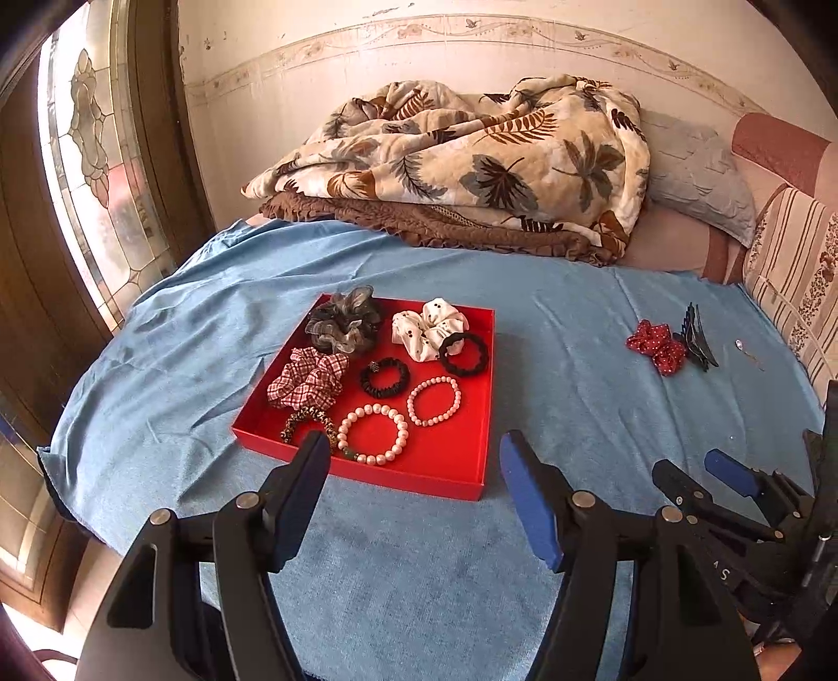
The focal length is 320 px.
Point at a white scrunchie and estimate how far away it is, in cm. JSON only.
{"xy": [423, 334], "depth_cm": 37.8}
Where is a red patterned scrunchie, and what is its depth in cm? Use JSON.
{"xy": [309, 379], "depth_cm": 32.0}
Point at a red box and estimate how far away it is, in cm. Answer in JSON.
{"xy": [443, 457], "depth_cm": 28.4}
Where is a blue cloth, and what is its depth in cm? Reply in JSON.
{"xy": [399, 585], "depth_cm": 19.8}
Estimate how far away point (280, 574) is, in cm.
19.8
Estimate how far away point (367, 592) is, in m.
0.19
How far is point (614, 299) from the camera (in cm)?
46.7
